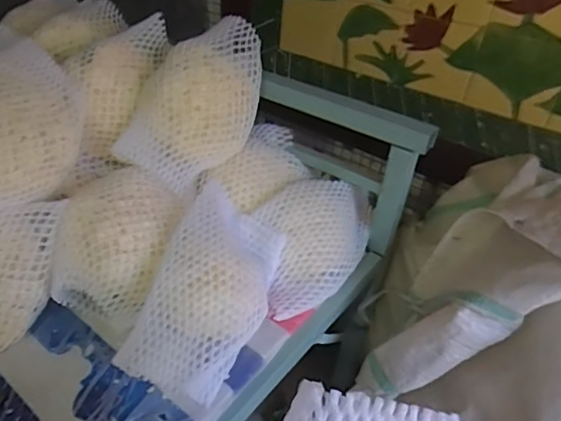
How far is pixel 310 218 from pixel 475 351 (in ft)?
0.859

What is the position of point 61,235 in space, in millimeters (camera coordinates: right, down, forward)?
(-284, 32, 647)

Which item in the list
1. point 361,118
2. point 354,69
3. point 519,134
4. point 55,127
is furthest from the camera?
point 354,69

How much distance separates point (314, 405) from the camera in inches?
12.68

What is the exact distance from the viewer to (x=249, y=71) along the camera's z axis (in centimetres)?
76.1

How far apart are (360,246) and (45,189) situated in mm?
458

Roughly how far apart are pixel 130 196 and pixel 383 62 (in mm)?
708

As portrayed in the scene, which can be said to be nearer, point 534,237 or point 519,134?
point 534,237

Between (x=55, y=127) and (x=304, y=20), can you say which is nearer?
(x=55, y=127)

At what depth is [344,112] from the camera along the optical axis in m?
0.788

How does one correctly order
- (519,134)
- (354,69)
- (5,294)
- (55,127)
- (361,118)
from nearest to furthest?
1. (5,294)
2. (55,127)
3. (361,118)
4. (519,134)
5. (354,69)

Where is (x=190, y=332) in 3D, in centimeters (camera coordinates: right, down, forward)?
(-10.5, 14.2, 60.1)

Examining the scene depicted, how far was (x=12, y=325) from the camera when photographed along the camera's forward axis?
61.2cm

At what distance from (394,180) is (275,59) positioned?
0.675 metres

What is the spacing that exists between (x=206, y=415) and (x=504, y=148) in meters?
0.811

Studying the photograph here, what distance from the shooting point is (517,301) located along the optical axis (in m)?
0.650

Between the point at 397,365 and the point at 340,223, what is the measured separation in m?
0.201

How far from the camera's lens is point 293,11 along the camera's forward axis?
4.048 ft

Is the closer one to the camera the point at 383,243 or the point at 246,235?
the point at 246,235

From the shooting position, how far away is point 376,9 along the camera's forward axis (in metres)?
1.122

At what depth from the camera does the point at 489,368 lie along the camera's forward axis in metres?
0.696

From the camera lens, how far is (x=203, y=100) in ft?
2.343

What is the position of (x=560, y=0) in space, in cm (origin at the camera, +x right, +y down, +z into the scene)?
(45.4, -34.6, 95.0)
